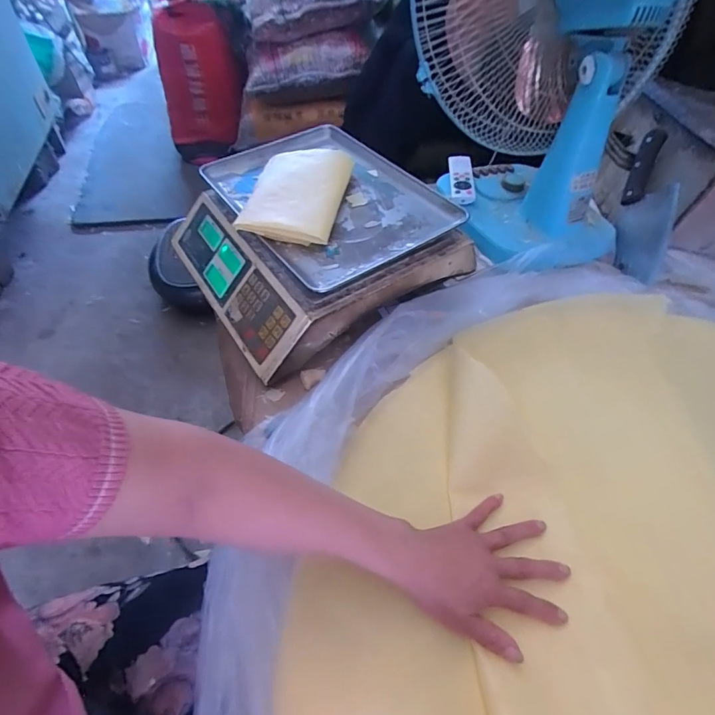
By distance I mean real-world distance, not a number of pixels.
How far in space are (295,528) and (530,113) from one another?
671 millimetres

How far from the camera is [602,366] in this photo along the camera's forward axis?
566 millimetres

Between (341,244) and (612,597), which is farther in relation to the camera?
(341,244)

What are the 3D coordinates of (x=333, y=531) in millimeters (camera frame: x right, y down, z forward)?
(-19, 142, 361)

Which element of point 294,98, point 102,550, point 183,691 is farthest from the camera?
point 294,98

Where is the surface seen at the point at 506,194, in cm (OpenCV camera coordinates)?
(25.5, -27.9, 75.5)

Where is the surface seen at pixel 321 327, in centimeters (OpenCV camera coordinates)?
(-4.2, -3.5, 51.7)

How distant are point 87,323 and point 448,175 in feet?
3.381

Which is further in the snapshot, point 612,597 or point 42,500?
point 612,597

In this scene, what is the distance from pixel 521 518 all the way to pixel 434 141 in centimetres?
118.7

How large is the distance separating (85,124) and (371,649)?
237.0 centimetres

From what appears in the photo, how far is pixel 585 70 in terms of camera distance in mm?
560

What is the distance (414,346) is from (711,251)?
50.8cm

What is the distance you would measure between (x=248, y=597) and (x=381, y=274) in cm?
37.1

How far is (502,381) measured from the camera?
1.763ft

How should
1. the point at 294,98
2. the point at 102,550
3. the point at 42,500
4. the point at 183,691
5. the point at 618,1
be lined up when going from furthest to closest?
the point at 294,98 → the point at 102,550 → the point at 618,1 → the point at 183,691 → the point at 42,500

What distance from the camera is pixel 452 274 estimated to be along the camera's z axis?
600mm

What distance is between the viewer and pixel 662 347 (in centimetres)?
59.6

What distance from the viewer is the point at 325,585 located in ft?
1.308

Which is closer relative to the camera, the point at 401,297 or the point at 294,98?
the point at 401,297

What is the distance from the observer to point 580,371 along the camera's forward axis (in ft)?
1.828

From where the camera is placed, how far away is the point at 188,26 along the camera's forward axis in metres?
1.434

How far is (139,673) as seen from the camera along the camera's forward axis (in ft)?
1.308
